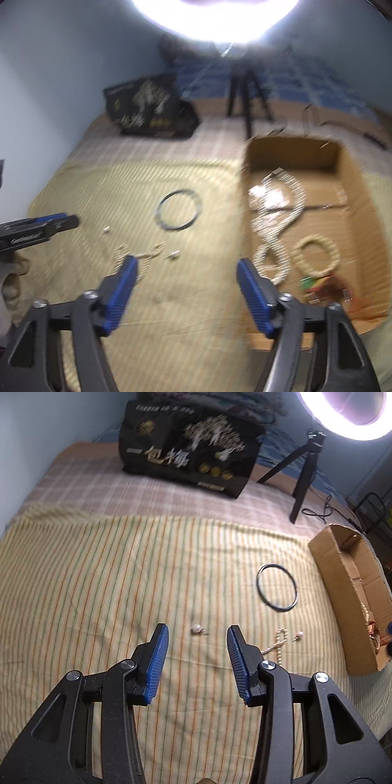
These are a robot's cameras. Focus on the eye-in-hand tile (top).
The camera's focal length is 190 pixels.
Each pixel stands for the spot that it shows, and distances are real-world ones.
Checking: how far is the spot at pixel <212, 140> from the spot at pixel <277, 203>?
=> 19.3 centimeters
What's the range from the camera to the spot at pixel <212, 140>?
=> 37.0 centimeters
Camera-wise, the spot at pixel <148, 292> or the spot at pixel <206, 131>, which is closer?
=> The spot at pixel <148, 292>
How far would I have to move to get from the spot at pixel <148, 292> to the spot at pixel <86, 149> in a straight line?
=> 47.6 centimeters
